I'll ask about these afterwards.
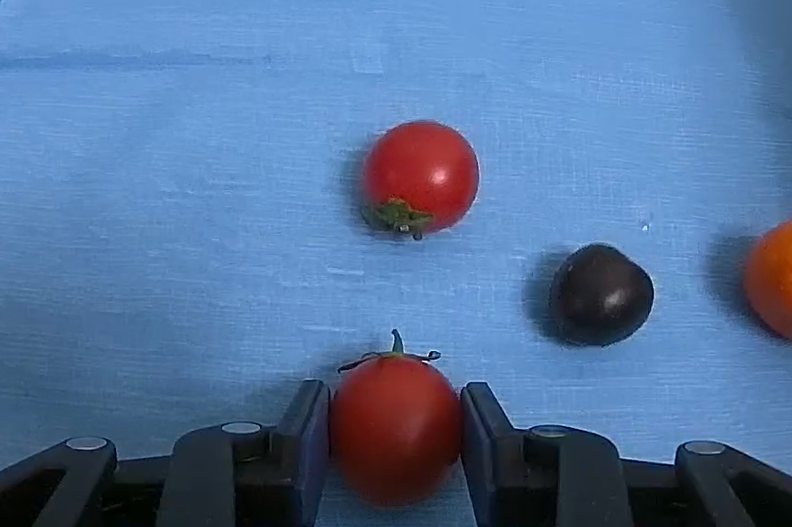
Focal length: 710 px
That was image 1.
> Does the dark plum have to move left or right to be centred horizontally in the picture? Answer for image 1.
left
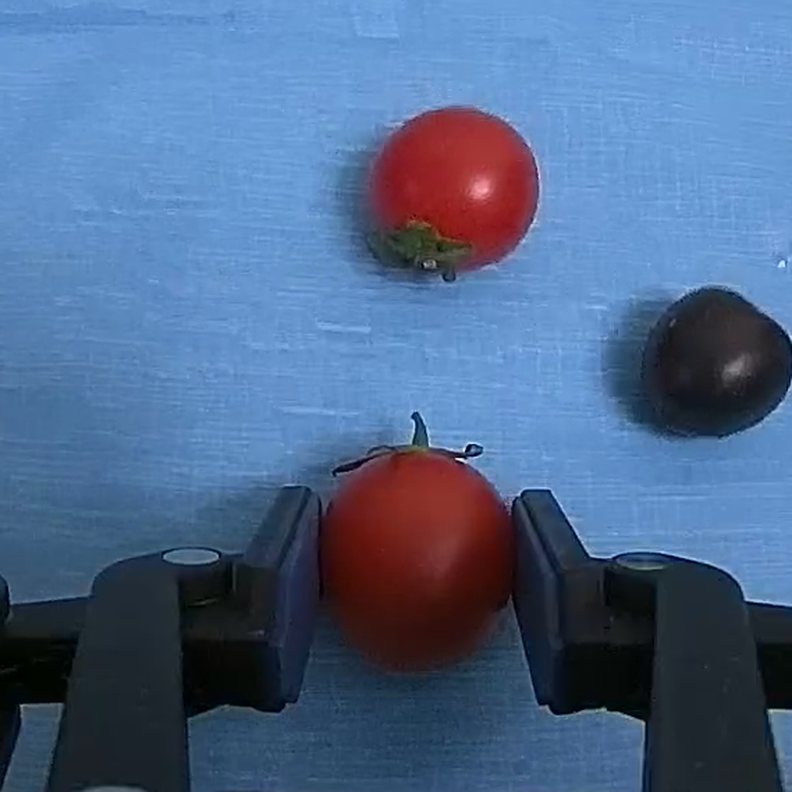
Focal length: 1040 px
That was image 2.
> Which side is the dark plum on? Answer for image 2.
right
